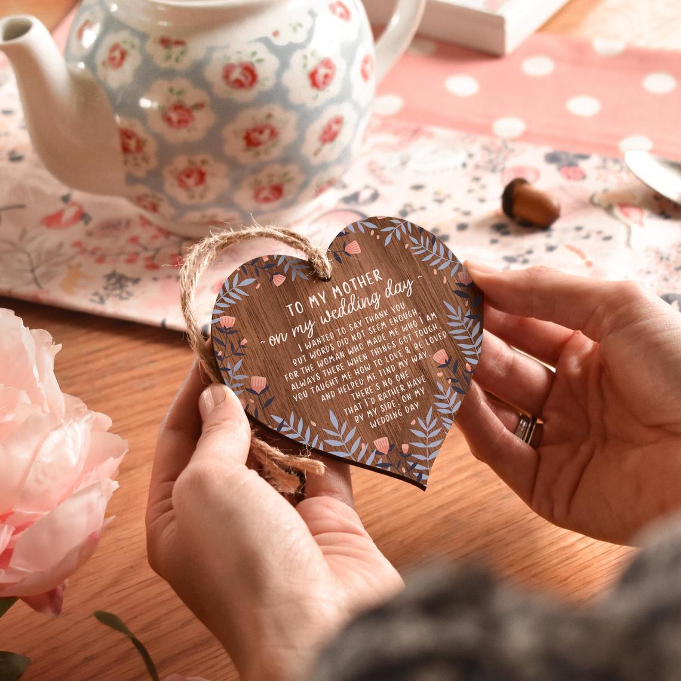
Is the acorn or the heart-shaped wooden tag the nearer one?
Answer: the heart-shaped wooden tag
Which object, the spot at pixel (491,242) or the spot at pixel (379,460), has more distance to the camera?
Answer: the spot at pixel (491,242)
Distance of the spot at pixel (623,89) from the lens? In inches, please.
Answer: 24.7 inches
